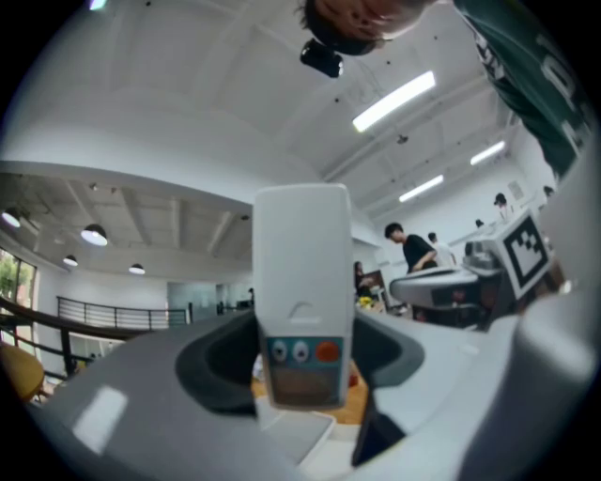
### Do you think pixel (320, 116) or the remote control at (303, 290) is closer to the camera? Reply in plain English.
The closer one is the remote control at (303, 290).

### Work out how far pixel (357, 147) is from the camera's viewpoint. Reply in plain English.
2.43 m or so.

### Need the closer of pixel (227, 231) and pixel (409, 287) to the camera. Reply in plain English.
Pixel (409, 287).

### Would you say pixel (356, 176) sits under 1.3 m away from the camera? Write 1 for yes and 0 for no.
0

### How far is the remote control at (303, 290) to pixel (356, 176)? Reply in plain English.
Straight line: 3.69 m.

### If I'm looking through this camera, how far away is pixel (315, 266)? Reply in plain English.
The depth is 0.08 m.

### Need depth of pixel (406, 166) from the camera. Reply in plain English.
It's about 2.95 m away.

